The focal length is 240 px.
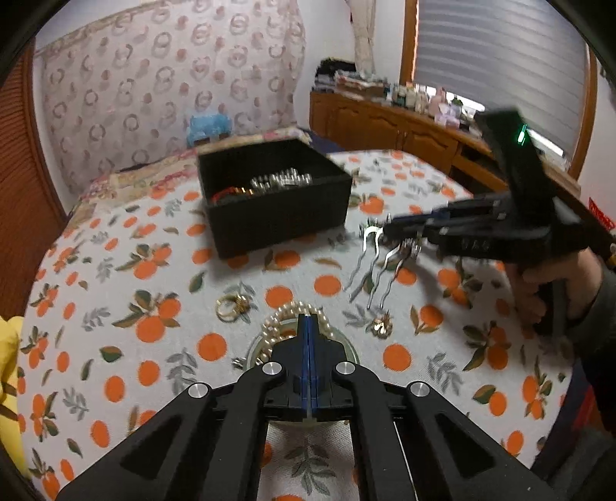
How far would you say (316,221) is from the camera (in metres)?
0.217

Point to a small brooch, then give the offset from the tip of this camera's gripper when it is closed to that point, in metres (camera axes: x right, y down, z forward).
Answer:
(380, 325), offset (0.053, 0.011, 0.032)

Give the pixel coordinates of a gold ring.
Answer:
(231, 306)

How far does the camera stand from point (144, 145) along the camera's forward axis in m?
1.437

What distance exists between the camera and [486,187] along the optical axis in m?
1.023

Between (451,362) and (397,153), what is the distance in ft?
1.351

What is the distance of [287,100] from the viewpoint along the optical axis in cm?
178.3

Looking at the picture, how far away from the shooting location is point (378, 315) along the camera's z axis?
168 mm

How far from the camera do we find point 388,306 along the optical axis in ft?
0.572

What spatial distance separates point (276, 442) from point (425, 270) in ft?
0.613

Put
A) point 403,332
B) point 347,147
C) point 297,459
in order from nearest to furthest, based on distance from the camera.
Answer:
point 297,459 → point 403,332 → point 347,147

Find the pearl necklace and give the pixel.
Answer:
(287, 313)

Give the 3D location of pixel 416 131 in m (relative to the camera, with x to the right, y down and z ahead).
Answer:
(0.664, -0.797, 1.183)

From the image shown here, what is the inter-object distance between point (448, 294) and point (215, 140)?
6.271 ft

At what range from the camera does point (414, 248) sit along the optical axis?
22.1cm

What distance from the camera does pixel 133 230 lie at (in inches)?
8.78

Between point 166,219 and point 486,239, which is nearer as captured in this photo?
point 486,239

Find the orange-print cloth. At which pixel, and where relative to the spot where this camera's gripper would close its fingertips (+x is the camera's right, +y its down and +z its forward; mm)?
(116, 301), offset (-171, 0, 28)

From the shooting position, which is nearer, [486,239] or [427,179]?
[486,239]

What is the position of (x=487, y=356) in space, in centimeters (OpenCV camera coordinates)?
(14.7, 7.7, 14.0)

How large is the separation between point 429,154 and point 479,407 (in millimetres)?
1423
